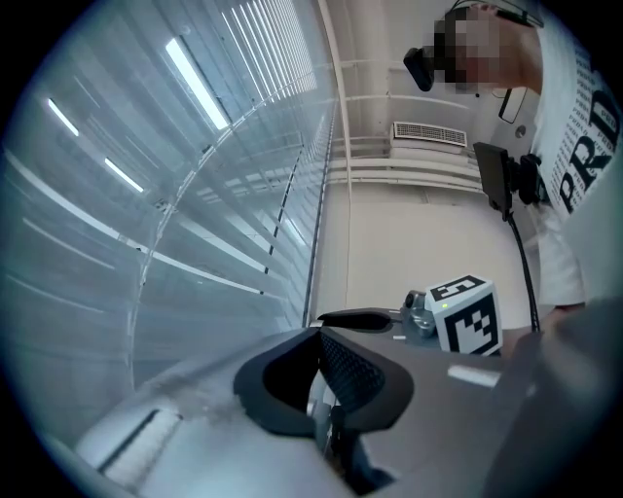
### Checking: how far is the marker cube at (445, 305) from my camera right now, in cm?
Approx. 8.5 centimetres.

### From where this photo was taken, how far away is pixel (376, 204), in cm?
Approx. 182.2 centimetres.

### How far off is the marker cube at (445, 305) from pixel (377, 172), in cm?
Approx. 184.0 centimetres.

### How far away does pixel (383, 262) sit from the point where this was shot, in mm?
Approx. 1510 millimetres.

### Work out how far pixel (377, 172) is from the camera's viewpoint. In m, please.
Approx. 1.528 metres.

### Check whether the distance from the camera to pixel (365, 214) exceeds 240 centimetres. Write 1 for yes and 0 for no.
0

